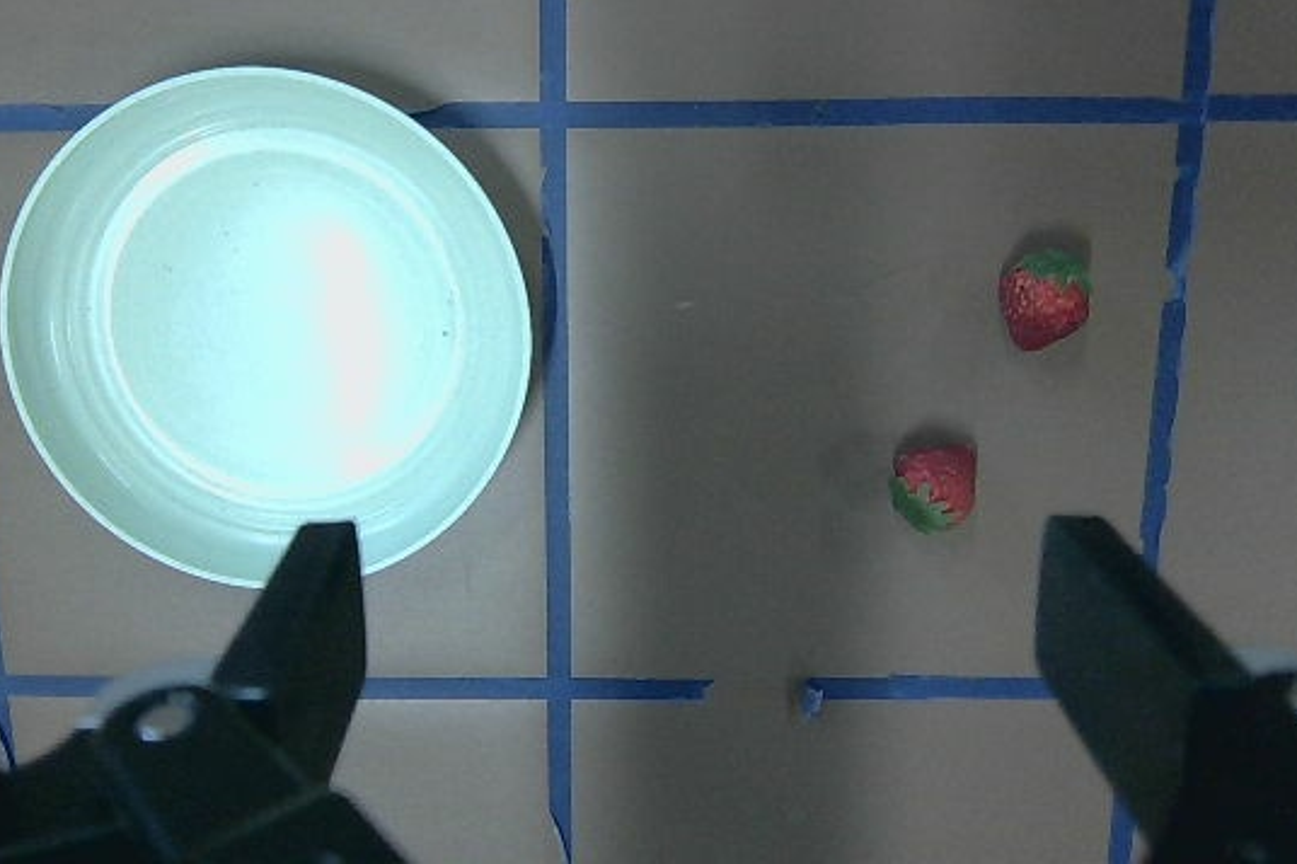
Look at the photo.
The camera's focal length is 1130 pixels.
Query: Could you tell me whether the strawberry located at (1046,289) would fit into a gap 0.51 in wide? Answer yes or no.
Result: no
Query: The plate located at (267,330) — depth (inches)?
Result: Its depth is about 17.1 in.
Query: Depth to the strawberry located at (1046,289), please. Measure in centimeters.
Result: 40.4 cm, roughly.
